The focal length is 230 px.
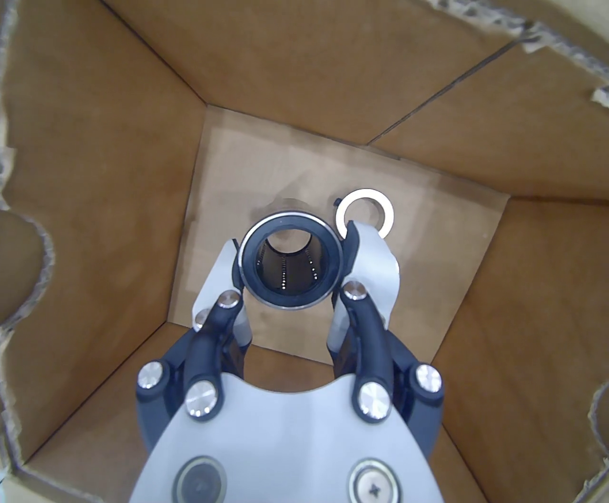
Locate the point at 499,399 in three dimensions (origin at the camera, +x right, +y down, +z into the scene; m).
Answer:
(0.164, 0.123, 0.162)

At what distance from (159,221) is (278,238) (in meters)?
0.099

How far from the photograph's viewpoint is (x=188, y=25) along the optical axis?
0.088m

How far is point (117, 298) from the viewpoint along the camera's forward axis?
0.150m

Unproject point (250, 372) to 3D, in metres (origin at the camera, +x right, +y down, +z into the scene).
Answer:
(-0.042, 0.119, 0.208)

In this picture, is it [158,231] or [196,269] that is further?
[196,269]

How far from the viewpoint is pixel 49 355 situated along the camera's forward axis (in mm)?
104

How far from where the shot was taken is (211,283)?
0.098 meters

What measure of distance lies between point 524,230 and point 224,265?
23.7cm

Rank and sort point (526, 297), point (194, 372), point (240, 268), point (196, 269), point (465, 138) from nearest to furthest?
point (194, 372)
point (240, 268)
point (465, 138)
point (526, 297)
point (196, 269)

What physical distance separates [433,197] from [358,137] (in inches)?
3.61

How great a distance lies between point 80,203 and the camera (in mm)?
107

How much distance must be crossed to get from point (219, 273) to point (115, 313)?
0.353 ft

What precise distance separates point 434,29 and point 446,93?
0.037 metres

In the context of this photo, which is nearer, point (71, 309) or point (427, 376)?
point (427, 376)

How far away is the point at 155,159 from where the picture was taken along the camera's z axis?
15.6cm

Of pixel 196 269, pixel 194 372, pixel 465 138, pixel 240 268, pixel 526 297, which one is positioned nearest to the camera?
pixel 194 372

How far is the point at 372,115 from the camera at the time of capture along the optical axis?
0.134m

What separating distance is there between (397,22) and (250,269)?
0.104 meters

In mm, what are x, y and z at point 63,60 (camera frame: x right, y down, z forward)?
(-94, -75, 80)

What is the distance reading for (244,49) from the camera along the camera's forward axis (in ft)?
0.325

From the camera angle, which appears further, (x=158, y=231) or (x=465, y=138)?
(x=158, y=231)

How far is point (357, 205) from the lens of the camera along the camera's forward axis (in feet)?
0.679
